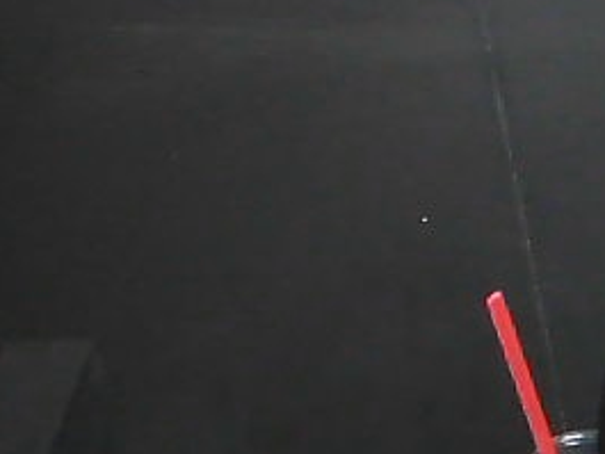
The depth of the spot at pixel x=375, y=74 is 25.7 in.
The distance from the camera to the spot at pixel x=99, y=158 is 23.4 in.
Looking through the camera, the spot at pixel x=439, y=131 is about 24.3 in away.
In camera coordinates, the spot at pixel x=26, y=274 has a depth of 21.0 in.
Between the spot at pixel x=485, y=256 and the spot at pixel x=439, y=131, the distance is 3.9 in.
The estimated distance from the spot at pixel x=99, y=158 to the spot at pixel x=37, y=265 is 3.2 in.
Of the spot at pixel x=544, y=92 and the spot at pixel x=37, y=265, the lower depth value goes to the spot at pixel x=37, y=265.
